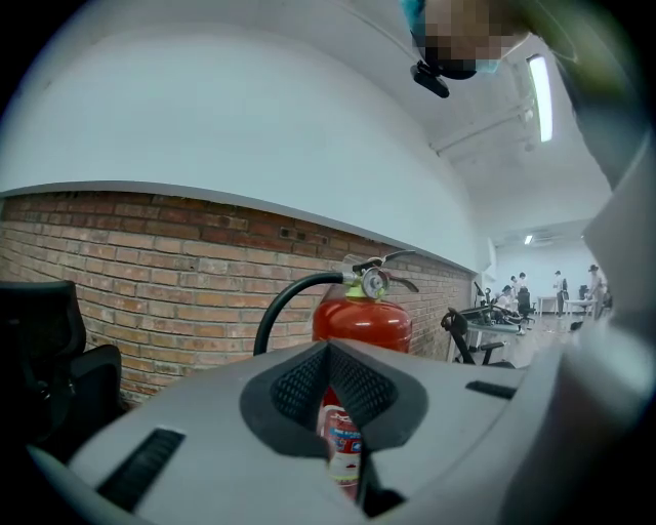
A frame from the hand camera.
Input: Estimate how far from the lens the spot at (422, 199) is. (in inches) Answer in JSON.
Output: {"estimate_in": 40.0}
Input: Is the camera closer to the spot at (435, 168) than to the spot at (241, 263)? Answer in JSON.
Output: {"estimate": false}
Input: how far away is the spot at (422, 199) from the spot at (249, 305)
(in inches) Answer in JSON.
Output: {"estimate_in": 51.4}
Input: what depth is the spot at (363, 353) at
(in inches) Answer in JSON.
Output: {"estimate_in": 3.4}
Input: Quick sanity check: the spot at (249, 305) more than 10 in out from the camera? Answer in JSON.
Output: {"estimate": true}
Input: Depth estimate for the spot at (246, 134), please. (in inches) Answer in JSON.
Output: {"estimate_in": 17.0}
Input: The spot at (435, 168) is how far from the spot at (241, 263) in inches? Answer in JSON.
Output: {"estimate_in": 75.7}
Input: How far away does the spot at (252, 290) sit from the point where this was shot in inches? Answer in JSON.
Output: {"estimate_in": 22.1}
